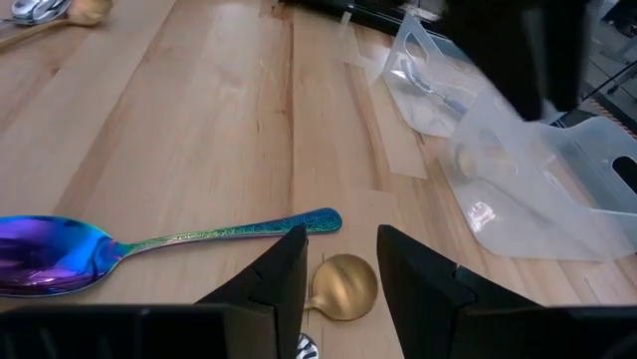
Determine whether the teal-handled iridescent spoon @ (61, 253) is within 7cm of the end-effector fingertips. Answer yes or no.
no
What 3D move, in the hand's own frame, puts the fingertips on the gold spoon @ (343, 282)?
right by 6mm, down by 70mm and forward by 65mm
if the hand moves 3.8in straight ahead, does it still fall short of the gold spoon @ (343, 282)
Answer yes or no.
no
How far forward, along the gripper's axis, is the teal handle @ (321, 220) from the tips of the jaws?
roughly 114mm
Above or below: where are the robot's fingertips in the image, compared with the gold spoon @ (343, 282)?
above
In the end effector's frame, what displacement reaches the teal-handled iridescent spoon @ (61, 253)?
left by 129mm, down by 28mm and forward by 31mm
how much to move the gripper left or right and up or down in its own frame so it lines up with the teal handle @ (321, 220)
left by 7mm and down by 54mm
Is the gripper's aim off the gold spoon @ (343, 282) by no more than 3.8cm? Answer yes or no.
no
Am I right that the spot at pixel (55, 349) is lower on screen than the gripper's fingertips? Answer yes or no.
yes
